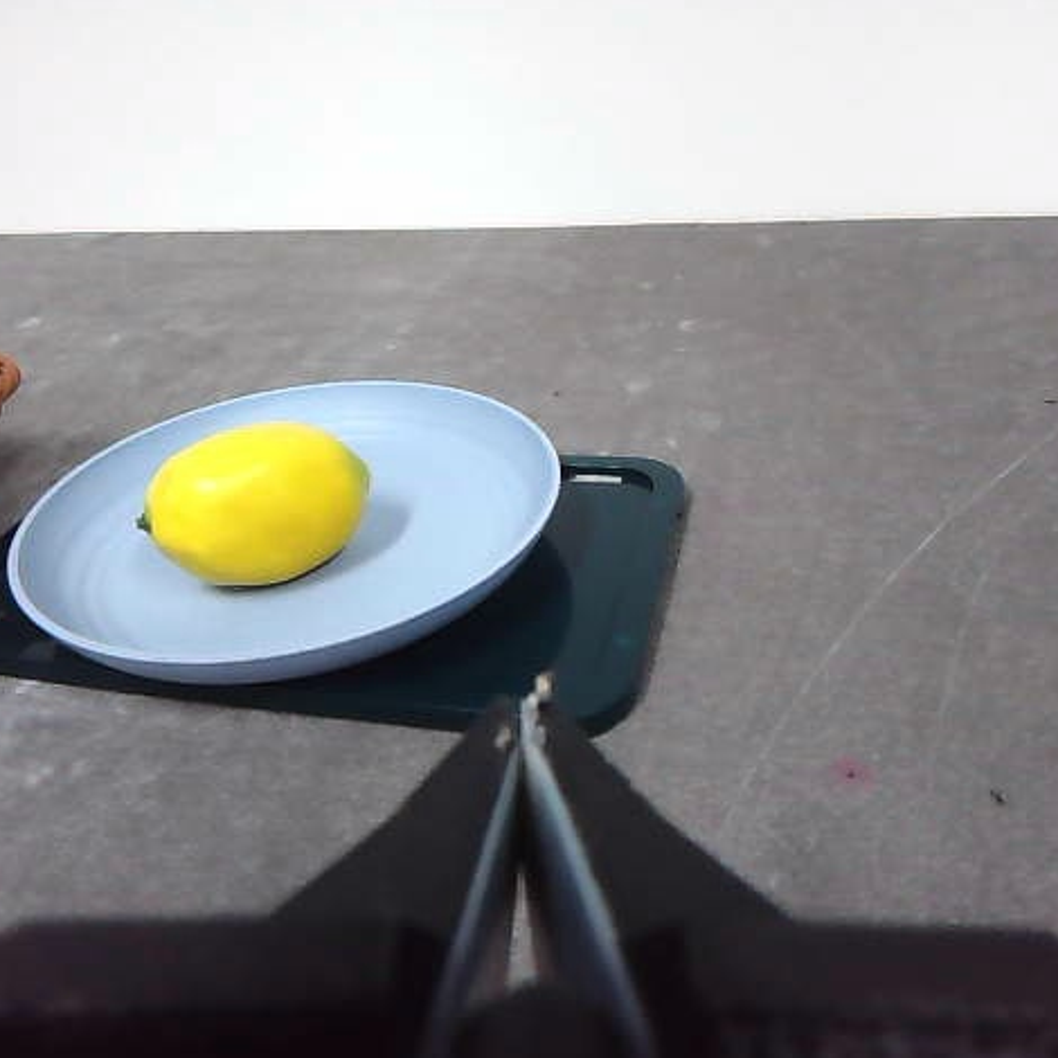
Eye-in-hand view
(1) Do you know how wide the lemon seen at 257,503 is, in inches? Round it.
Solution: Width-wise, the lemon seen at 257,503 comes in at 3 inches.
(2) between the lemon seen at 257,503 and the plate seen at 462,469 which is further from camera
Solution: Between the lemon seen at 257,503 and the plate seen at 462,469, the one lying at greater depth is the plate.
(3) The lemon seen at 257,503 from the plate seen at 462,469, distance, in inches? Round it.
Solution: The direct distance between the lemon seen at 257,503 and the plate seen at 462,469 works out to 4 inches.
